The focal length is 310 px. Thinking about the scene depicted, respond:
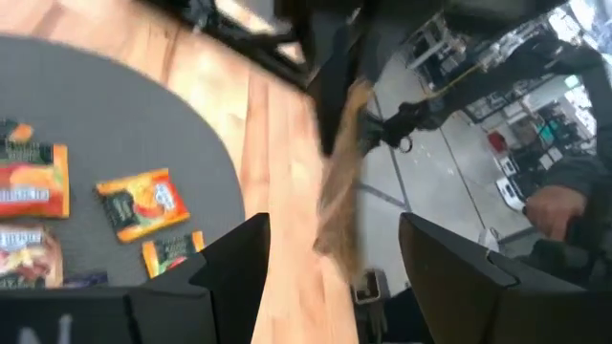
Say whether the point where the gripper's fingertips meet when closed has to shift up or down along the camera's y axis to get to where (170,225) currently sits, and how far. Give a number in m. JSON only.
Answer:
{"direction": "down", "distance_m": 0.037}

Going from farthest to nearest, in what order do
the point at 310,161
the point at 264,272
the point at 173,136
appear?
1. the point at 310,161
2. the point at 173,136
3. the point at 264,272

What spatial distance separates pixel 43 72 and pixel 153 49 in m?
0.158

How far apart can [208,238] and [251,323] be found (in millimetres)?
297

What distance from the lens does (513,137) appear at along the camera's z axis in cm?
437.2

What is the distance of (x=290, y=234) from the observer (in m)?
0.454

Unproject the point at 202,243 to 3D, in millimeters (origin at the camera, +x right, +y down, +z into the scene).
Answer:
(-121, 78, 353)

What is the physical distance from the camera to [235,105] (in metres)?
0.517

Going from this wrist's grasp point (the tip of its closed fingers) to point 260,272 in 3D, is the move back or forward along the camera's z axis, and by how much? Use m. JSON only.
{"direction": "back", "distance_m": 0.018}

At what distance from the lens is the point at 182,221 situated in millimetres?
347

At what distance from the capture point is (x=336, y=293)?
45.5 centimetres

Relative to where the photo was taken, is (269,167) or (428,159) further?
(428,159)

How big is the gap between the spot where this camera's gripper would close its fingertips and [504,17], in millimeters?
137

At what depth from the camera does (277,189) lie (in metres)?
0.483

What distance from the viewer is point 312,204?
0.521 meters

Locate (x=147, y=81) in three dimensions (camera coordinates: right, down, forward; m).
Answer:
(-0.218, -0.126, 0.416)

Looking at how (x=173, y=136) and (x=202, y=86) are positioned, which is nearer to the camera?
(x=173, y=136)

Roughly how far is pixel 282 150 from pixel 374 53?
41.8cm

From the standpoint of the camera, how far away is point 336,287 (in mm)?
462

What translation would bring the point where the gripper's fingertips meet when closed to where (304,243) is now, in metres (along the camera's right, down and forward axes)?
(-0.016, 0.083, 0.355)

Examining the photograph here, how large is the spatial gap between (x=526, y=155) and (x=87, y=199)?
503.6cm

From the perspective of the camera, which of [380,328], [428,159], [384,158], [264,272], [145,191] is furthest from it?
[428,159]

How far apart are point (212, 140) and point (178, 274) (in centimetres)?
39.8

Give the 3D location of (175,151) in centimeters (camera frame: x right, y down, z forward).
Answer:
(-16.8, -3.0, 39.0)

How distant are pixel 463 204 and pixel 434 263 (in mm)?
3698

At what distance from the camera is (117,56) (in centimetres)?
40.6

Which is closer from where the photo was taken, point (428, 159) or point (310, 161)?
point (310, 161)
